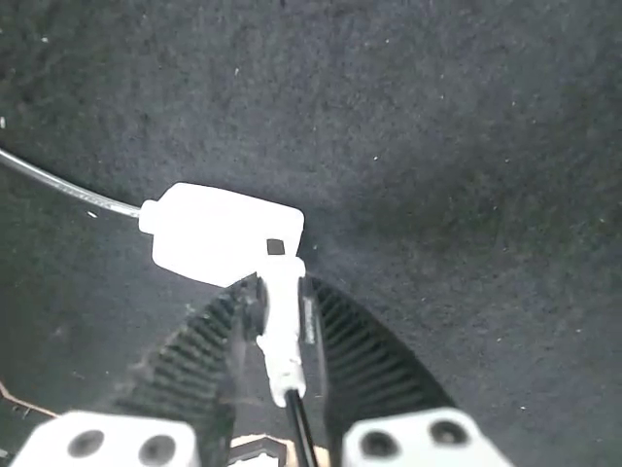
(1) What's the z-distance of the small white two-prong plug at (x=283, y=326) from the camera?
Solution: The small white two-prong plug at (x=283, y=326) sits about 12.5 centimetres away.
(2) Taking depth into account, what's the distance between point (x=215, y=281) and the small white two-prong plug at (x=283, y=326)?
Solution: About 4.4 centimetres, straight-line.
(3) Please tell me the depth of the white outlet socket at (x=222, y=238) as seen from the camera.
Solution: The depth is 15.1 centimetres.
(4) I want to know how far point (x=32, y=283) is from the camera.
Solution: 18.5 centimetres from the camera.
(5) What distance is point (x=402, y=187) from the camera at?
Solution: The depth is 15.4 centimetres.
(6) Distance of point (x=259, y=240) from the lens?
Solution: I'd estimate 15.1 centimetres.
